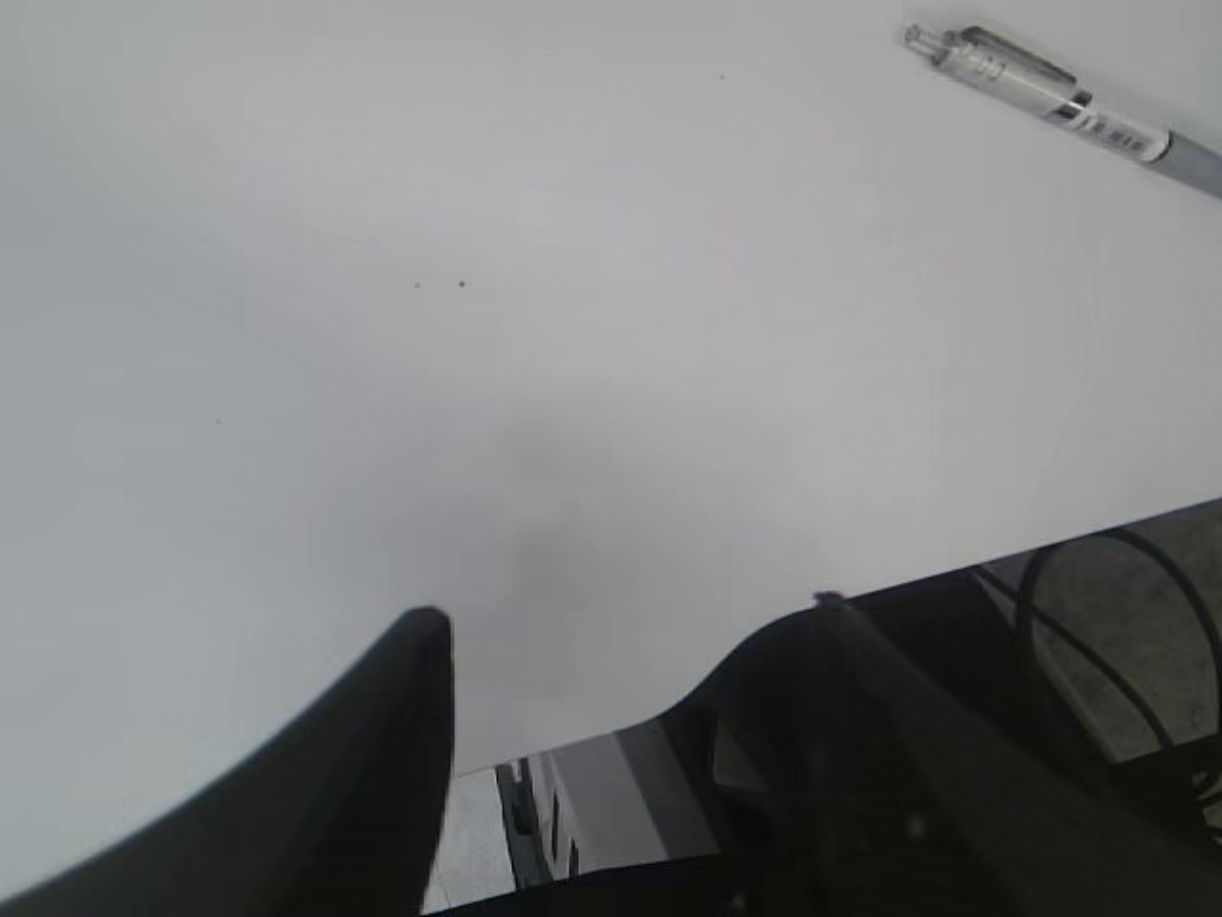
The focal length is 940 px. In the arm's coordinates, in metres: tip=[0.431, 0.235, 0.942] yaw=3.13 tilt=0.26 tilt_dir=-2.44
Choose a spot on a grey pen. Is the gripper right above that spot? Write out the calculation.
Grey pen: pixel (1070, 106)
Where the gripper would land: (511, 416)
Offset right in the image ≈ 0.176 m
Offset up in the image ≈ 0.094 m
Image right, in the arm's axes = (cos(yaw), sin(yaw)) = (cos(3.13), sin(3.13)) = (-1.000, 0.012)
Image up, in the arm's axes = (-sin(yaw), cos(yaw)) = (-0.012, -1.000)
Move = offset right × image right + offset up × image up = 0.176 × (-1.000, 0.012) + 0.094 × (-0.012, -1.000) = (-0.177, -0.092) m
Target = tip + move = (0.431, 0.235) + (-0.177, -0.092) = (0.254, 0.143) m
Length of the move = √((-0.177)² + (-0.092)²) = 0.199 m
Lined up (within 0.02 m)? 0.199 ≥ 0.02, so no
